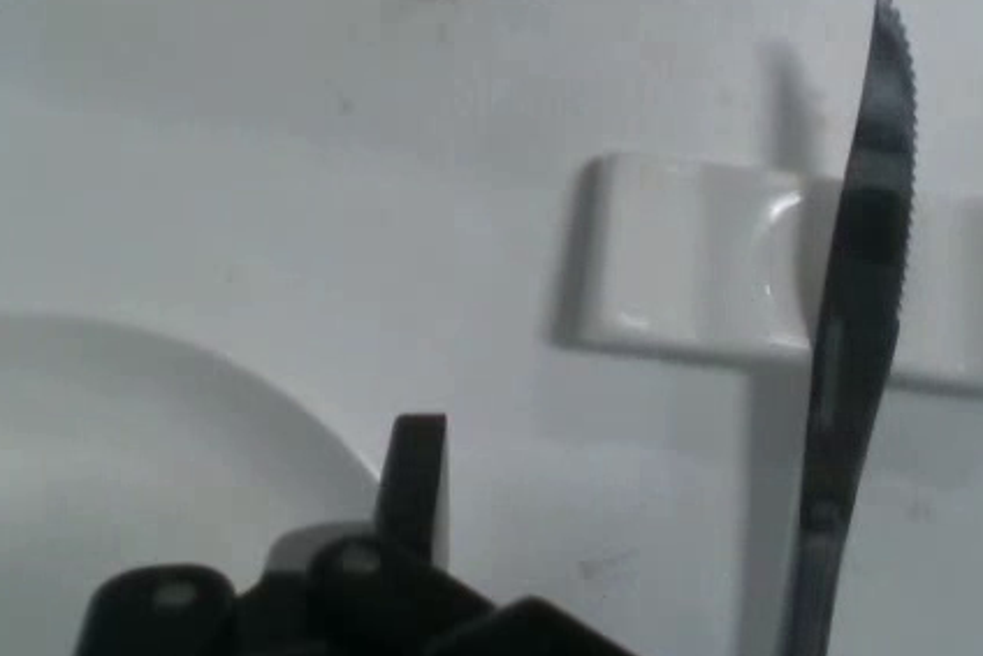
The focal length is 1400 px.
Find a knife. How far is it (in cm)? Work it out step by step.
Position in the image: (854, 341)
Opposite edges: (816, 325), (896, 339)
Size in the image = √((896 − 816)² + (339 − 325)²) = 81 px
True size ≈ 1.8 cm
Depth = focal length × true size ÷ size in the image = 1400 × 1.8 ÷ 81 = 31.1 cm
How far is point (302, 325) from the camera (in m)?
0.31
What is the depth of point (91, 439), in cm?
30.0
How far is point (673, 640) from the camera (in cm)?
31.6
